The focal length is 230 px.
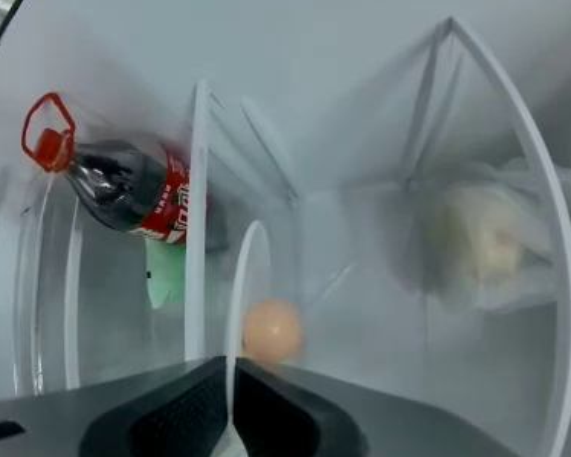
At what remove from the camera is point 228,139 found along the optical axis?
247 mm

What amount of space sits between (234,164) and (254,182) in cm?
6.3

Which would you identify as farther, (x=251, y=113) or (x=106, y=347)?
(x=106, y=347)

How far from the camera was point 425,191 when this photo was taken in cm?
37.4

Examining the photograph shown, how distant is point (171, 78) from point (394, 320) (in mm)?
428

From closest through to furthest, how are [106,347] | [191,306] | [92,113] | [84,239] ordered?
[191,306] → [92,113] → [84,239] → [106,347]

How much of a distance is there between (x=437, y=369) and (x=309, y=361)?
214 millimetres

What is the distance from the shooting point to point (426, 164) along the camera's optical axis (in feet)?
1.070

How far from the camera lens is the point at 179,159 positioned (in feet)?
0.777

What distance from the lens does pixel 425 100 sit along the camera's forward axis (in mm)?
214

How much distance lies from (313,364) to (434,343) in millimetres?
202

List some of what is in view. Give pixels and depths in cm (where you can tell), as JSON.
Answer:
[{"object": "cola bottle", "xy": [127, 187], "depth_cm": 18.3}, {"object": "plate", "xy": [245, 271]}, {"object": "egg", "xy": [274, 330]}]

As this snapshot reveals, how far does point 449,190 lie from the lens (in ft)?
1.157

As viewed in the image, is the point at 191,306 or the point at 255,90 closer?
the point at 191,306

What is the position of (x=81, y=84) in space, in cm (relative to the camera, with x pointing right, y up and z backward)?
(-16.5, 13.0, -13.4)

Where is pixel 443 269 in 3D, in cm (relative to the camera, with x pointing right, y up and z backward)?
(25.4, -6.1, -34.4)

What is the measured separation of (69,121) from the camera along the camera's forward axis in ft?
0.463

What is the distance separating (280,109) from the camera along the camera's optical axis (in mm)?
221
